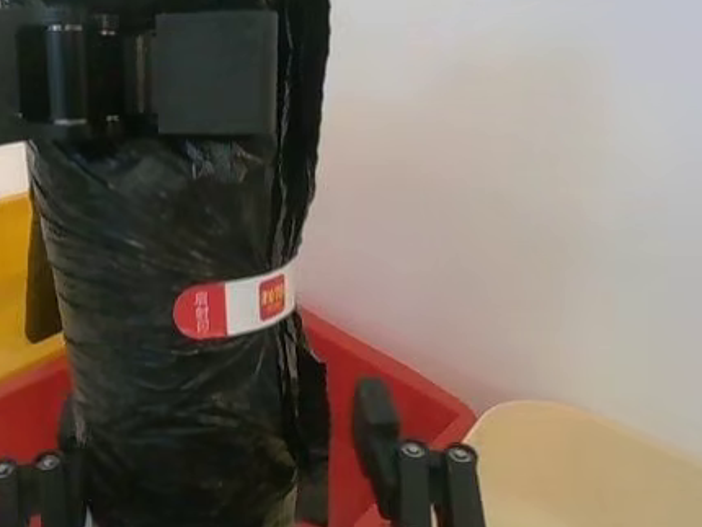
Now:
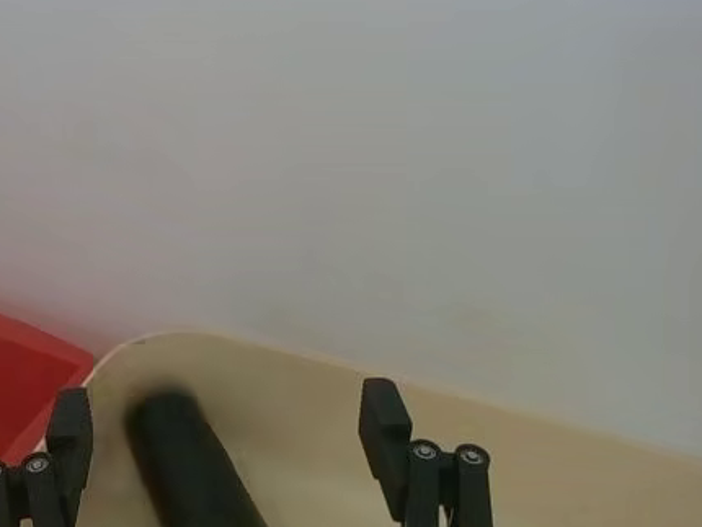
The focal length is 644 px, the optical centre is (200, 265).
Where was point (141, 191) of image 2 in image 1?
[544, 269]
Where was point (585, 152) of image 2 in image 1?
out of view
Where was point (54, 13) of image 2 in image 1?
[509, 106]
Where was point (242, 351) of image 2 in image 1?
[614, 438]
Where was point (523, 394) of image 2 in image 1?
out of view
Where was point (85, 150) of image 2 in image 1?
[498, 224]
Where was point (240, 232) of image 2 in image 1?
[643, 325]
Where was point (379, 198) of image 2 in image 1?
out of view
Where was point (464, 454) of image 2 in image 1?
on the gripper
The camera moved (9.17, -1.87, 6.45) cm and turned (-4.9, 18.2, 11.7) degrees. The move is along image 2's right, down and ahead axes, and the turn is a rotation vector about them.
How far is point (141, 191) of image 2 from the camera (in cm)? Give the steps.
Same point in image 1: (544, 269)
Lens distortion: small
Corrected for the turn = (544, 269) rotated by (4.9, -18.2, -11.7) degrees = (304, 173)
Parallax in x = 304 - 141 = 163 px
Pixels from centre = 304 - 200 = 104 px
Depth = (focal length * move right - pixels from centre * move ahead) / parallax = (644 * 9.17 - 104 * 6.45) / 163 = (5905.48 - 670.8) / 163 = 5234.68 / 163 = 32.1 cm
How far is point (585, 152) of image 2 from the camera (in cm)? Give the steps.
Same point in image 1: out of view, so can't triangulate
Depth ≈ 24.3 cm
